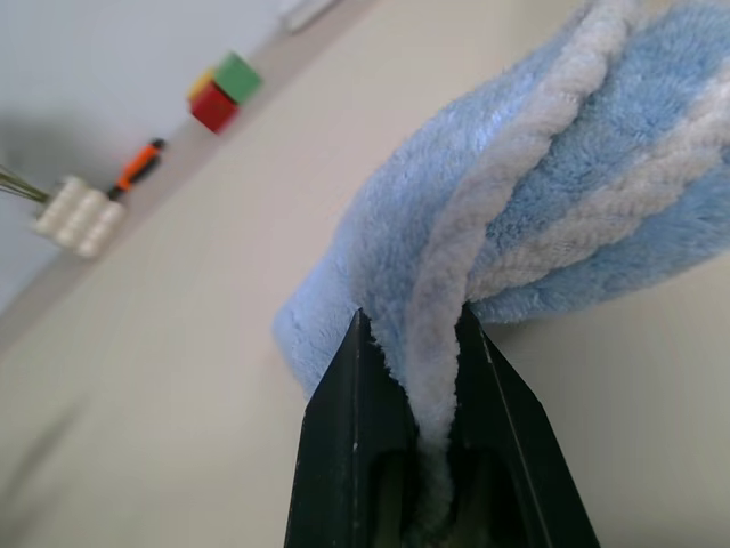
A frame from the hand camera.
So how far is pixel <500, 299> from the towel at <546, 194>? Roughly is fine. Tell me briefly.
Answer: The distance of pixel <500, 299> from the towel at <546, 194> is about 0.02 meters.
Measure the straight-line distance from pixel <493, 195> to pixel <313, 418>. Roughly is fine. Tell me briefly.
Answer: The distance from pixel <493, 195> to pixel <313, 418> is 0.04 meters.
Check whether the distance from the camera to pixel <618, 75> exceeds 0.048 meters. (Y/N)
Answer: Y
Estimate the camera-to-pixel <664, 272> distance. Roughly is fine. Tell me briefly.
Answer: Looking through the camera, pixel <664, 272> is about 0.07 meters away.
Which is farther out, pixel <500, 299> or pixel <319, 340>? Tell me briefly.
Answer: Between pixel <500, 299> and pixel <319, 340>, the object deeper in the scene is pixel <319, 340>.
